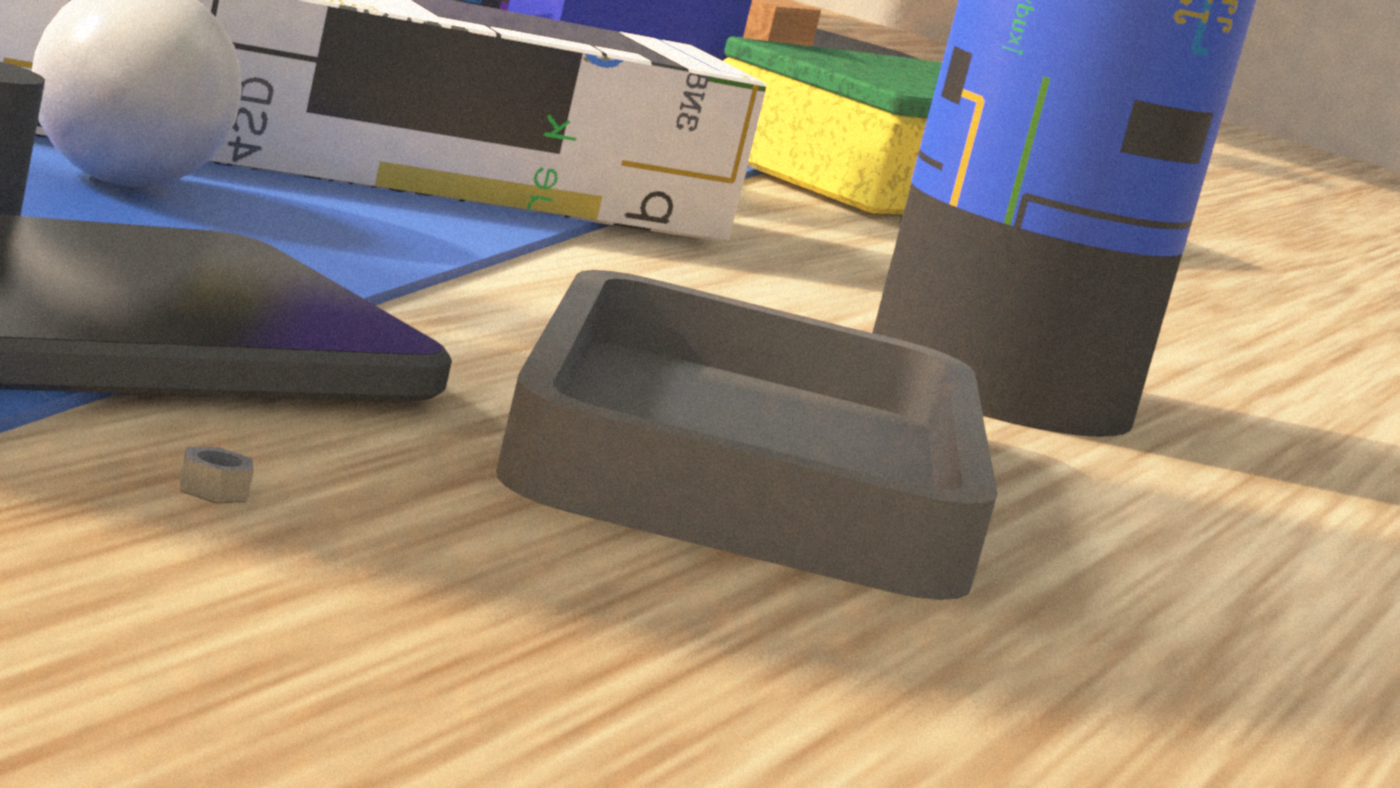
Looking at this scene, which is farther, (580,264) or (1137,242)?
(580,264)

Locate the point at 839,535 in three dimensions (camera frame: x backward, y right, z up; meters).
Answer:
(-0.414, 0.022, -0.022)

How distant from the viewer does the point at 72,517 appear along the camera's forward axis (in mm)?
359

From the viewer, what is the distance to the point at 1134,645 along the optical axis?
0.419m

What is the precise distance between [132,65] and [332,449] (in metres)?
0.147

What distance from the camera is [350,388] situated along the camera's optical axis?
0.436 metres

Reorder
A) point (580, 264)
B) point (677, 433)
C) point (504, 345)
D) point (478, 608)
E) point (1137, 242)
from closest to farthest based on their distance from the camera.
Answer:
1. point (478, 608)
2. point (677, 433)
3. point (504, 345)
4. point (1137, 242)
5. point (580, 264)

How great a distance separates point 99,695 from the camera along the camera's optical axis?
303 mm

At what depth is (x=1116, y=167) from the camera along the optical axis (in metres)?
0.539

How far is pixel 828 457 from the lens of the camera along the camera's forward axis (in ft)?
1.560

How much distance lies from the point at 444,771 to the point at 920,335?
10.57 inches

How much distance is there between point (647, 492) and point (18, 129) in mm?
152

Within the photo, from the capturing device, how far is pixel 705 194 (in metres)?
0.653

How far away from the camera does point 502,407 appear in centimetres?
46.7

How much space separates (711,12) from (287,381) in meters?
0.392

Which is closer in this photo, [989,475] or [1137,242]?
[989,475]

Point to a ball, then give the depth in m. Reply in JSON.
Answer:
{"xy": [137, 88], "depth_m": 0.532}

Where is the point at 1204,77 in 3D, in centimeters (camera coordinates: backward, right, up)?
(-54.2, 10.3, 6.5)
